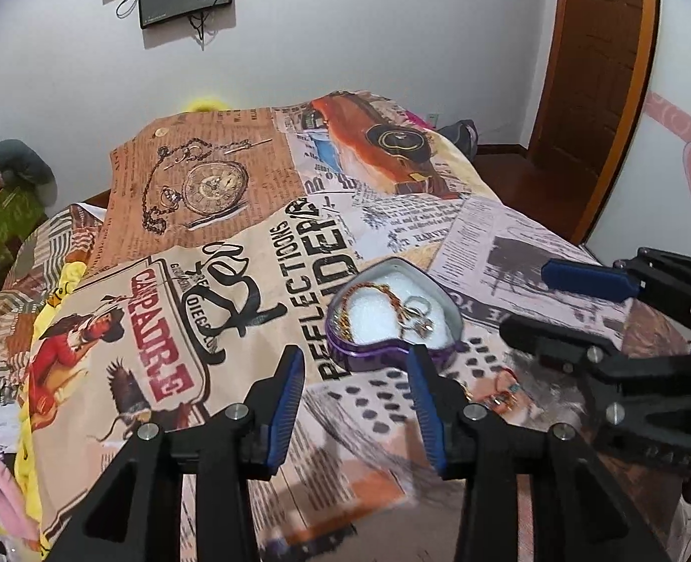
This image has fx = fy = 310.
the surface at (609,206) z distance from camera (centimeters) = 85.2
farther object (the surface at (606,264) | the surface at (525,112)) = surface at (525,112)
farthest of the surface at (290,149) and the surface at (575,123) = surface at (575,123)
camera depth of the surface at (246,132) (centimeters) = 58.0
